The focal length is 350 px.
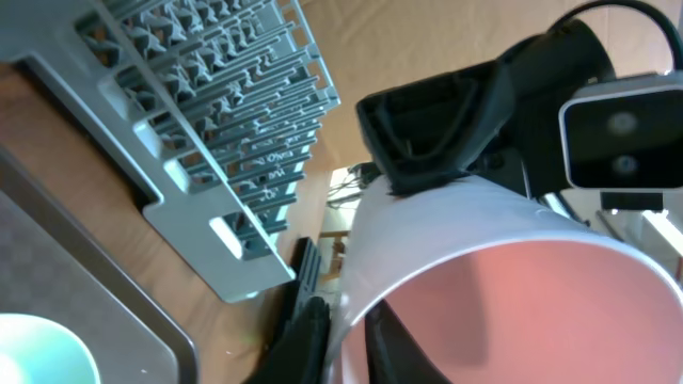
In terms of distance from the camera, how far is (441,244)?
7.0cm

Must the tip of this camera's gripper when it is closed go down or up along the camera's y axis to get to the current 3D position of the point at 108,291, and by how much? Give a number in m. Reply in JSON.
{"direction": "down", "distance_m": 0.050}

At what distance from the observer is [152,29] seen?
15.92 inches

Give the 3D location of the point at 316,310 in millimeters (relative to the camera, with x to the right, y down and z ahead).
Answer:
(-7, 28, 82)

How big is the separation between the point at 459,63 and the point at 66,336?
2.655ft

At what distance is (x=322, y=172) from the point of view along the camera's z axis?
846mm

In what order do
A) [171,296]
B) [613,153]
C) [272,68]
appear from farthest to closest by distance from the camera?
1. [272,68]
2. [171,296]
3. [613,153]

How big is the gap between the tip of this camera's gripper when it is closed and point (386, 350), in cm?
3.3

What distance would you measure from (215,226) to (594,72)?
1.067 ft

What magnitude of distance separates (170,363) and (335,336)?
1.092 ft

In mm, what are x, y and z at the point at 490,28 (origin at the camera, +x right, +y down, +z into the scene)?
(313, -351, 737)

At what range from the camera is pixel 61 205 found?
0.875ft

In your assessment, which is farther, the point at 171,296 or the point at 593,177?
the point at 171,296

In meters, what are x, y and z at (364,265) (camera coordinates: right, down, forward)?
(0.005, 0.017, 0.080)

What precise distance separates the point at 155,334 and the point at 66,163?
0.170 metres

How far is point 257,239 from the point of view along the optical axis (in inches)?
14.19

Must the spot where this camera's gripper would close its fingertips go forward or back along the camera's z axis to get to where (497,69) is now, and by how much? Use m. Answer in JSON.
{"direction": "forward", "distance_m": 0.036}

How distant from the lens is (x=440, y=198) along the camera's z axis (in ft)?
0.290

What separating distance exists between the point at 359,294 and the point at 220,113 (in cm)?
45.3

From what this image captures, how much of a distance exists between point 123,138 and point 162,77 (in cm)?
13.3

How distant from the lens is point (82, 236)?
276 mm

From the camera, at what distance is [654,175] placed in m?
0.137

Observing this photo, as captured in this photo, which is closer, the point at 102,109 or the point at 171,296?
the point at 102,109

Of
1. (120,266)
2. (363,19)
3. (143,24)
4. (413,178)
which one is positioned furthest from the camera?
(363,19)

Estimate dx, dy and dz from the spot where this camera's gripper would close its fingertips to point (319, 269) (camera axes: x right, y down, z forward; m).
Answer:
(-0.044, 0.110, 0.549)

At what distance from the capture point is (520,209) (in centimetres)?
7.7

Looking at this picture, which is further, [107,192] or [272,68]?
[272,68]
